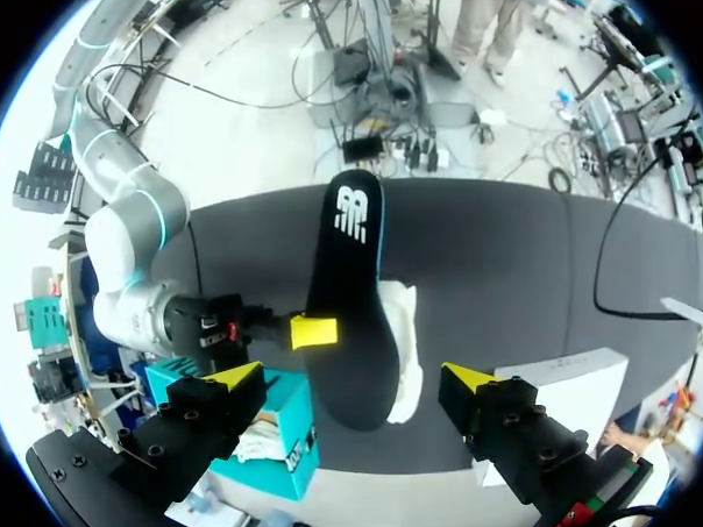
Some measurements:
Which has more distance from the camera: point column 162, row 348 or point column 335, row 476? -> Point column 335, row 476.
What's the distance to point column 169, row 135 from the camera position? Round it. -> About 157 cm.
The insole at column 353, row 292 from point column 346, row 403, distance? Round it. -> About 11 cm.
